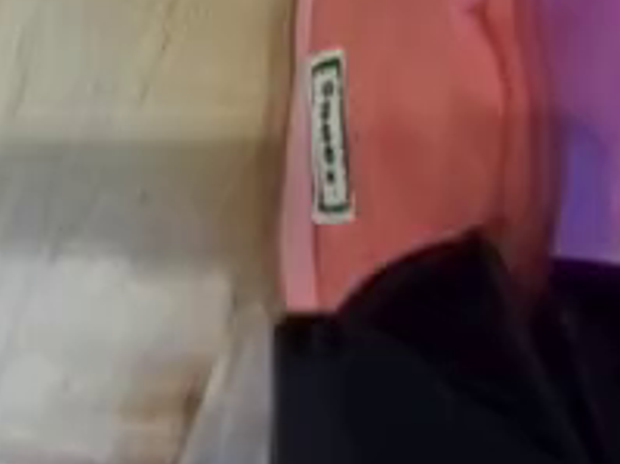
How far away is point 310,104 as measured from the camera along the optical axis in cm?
25.4

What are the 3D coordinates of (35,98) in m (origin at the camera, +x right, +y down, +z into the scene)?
(-0.069, -0.034, 0.282)

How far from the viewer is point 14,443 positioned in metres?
0.278

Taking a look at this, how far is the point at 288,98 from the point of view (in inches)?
11.33

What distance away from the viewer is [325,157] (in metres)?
0.244

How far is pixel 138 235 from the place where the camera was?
11.13 inches

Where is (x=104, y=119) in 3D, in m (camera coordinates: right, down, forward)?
(-0.052, -0.028, 0.284)

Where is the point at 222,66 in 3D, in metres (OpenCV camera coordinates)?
(-0.022, -0.042, 0.287)

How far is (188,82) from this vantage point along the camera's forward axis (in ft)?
0.938

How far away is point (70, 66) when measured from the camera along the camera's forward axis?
28.4 cm

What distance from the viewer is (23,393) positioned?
0.278 meters

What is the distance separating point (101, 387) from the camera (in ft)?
0.919

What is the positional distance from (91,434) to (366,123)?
0.355 feet

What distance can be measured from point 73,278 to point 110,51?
2.29 inches
